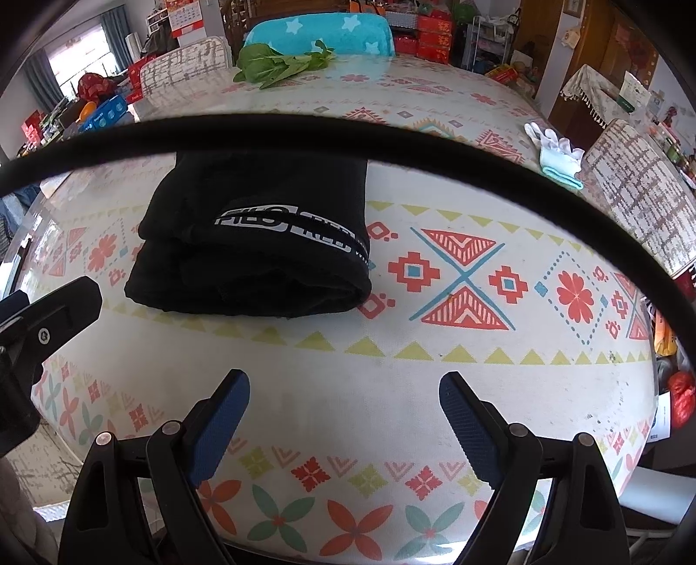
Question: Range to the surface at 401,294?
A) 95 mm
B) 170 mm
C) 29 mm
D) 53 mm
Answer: B

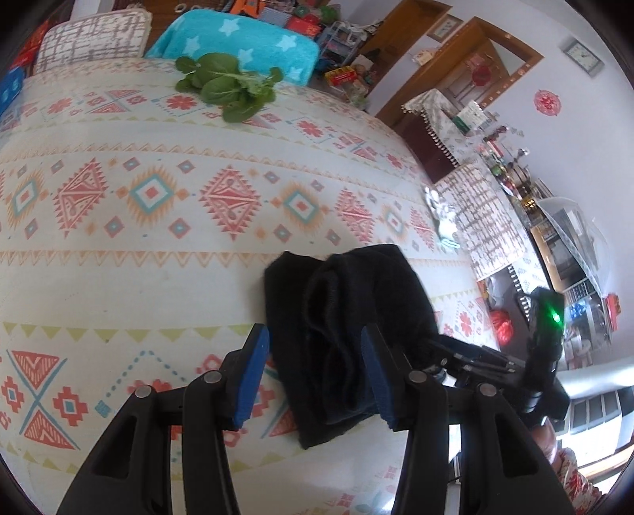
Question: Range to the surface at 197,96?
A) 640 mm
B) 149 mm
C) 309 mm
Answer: C

